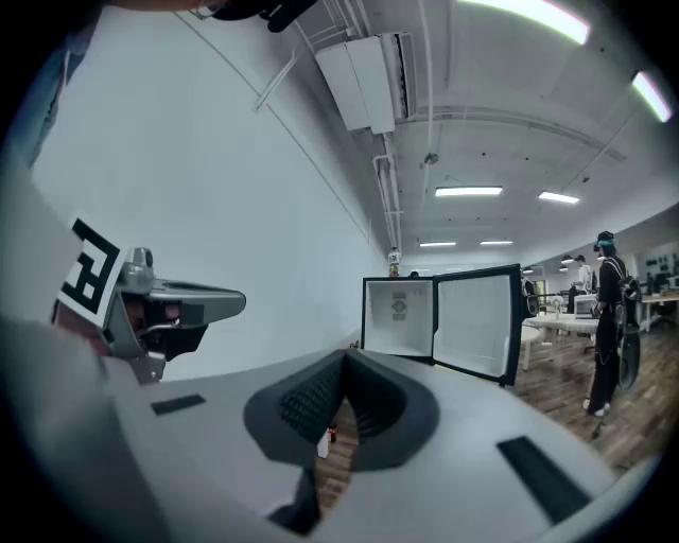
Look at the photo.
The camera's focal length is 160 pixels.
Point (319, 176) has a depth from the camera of 1.31 m.
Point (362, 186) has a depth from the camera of 2.86 m.
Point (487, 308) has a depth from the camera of 0.52 m.
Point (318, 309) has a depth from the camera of 1.25 m.
